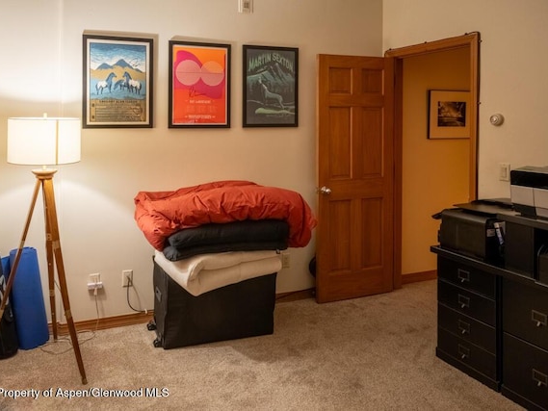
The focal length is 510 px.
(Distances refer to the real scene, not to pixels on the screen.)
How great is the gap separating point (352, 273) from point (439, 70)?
6.68ft

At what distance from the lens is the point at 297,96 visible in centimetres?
403

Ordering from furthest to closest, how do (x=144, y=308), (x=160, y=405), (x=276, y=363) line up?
(x=144, y=308) > (x=276, y=363) > (x=160, y=405)

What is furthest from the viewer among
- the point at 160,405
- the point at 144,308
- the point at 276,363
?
the point at 144,308

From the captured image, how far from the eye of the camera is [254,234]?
3.03m

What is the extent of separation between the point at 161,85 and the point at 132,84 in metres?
0.20

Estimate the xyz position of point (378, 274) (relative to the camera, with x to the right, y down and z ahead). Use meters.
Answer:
(0.89, 0.59, 4.33)

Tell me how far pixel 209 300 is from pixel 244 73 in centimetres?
172

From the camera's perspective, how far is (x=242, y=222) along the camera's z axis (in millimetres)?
3040

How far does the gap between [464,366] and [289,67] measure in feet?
8.08

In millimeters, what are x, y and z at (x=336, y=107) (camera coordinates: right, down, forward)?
(496, -779, 4023)

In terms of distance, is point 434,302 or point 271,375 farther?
point 434,302

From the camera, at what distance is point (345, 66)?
4016 mm

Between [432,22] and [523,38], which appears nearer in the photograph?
[523,38]

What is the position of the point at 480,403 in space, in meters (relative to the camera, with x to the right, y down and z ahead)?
(1.05, 1.01, 2.60)

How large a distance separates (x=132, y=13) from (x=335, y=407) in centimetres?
279

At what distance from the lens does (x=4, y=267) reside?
318 cm

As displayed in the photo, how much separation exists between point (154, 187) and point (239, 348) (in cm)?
129

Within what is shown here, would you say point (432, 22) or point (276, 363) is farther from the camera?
point (432, 22)

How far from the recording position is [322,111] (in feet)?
13.0

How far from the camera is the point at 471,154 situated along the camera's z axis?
3467 millimetres

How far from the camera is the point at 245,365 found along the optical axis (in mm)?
3001

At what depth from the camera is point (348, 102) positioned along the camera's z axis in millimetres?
4052
